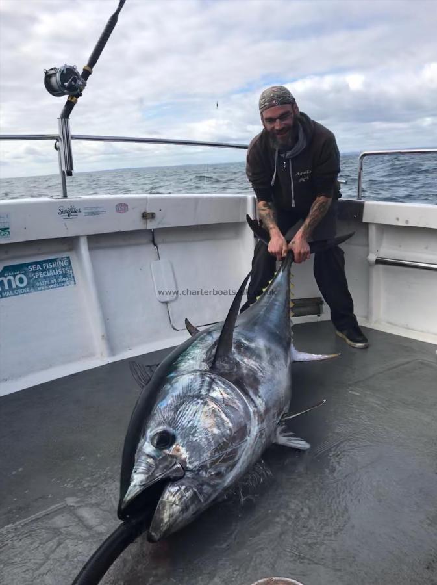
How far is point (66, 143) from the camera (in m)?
2.842
